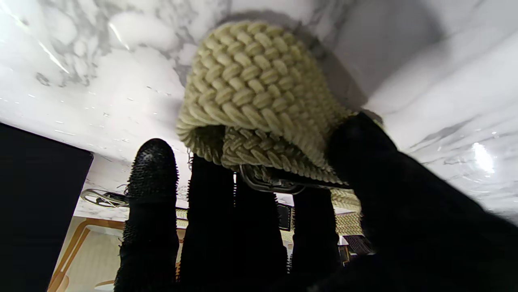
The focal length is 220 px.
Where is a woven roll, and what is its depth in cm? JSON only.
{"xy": [261, 116], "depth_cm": 6.7}
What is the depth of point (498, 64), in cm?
8.4
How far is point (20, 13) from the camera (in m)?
0.069
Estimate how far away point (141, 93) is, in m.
0.103
